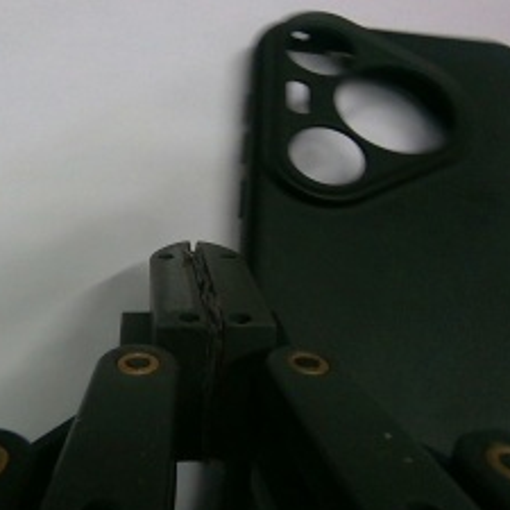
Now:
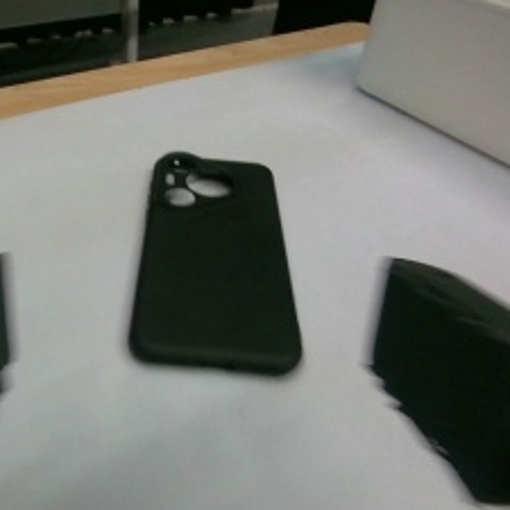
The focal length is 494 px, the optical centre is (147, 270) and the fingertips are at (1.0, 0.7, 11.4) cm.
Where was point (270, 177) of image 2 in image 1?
out of view
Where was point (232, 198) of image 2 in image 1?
[454, 156]
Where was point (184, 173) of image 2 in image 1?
[331, 77]
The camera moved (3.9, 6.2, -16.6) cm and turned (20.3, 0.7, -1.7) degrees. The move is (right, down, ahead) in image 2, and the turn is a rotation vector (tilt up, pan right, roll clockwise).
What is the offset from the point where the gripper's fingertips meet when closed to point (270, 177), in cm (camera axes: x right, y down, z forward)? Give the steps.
In image 1: out of view, so can't triangulate
Depth by eye ≈ 31.2 cm
Right of the camera = (x − centre x) × depth ÷ focal length = (270 − 147) × 31.2 ÷ 494 = 7.8 cm
Down from the camera = (y − centre y) × depth ÷ focal length = (177 − 270) × 31.2 ÷ 494 = -5.9 cm
Offset = (right, down, depth) − fingertips = (7.8, -5.9, 31.2) − (1.0, 0.7, 11.4) = (6.8, -6.6, 19.8) cm
Would the fingertips close on that exact spot? no
